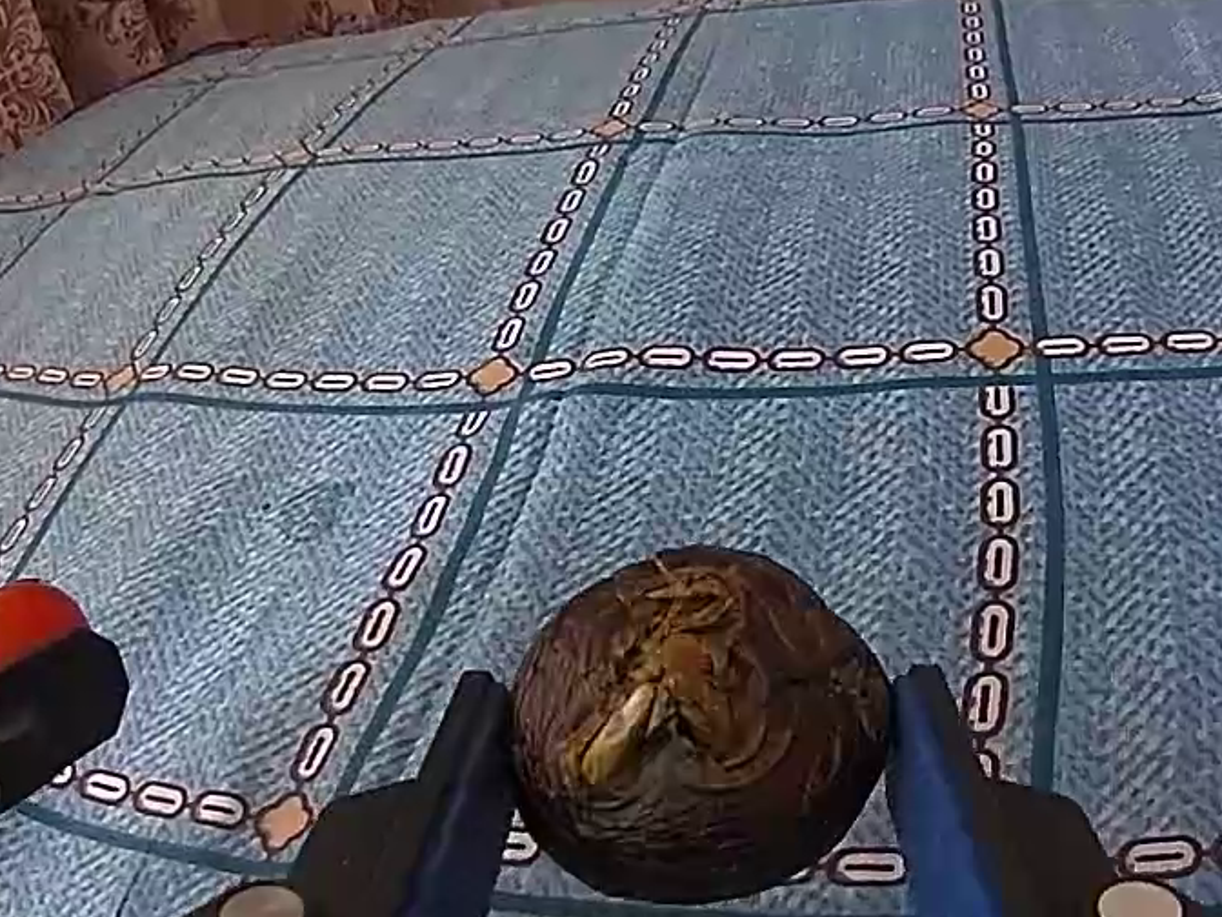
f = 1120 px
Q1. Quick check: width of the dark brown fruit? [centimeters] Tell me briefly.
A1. roughly 4.0cm

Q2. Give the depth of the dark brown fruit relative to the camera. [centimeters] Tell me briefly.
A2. Looks like 10.5cm.

